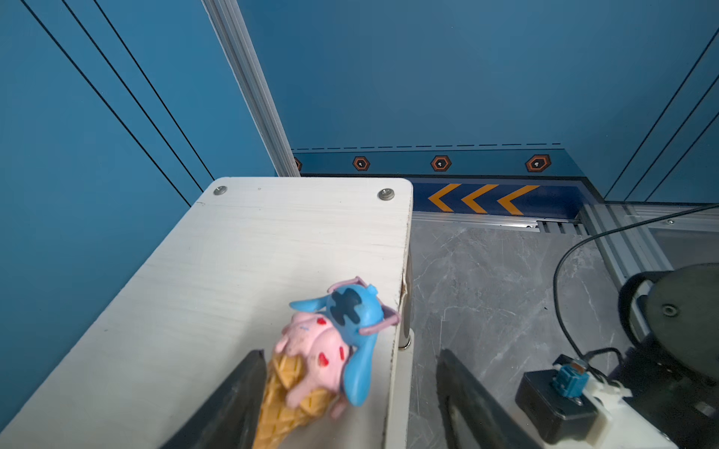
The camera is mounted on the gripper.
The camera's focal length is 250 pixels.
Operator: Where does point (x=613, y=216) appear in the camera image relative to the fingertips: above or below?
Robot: Above
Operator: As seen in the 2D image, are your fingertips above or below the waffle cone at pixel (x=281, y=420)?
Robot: Above
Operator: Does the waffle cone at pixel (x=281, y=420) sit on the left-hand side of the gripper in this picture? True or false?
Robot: True
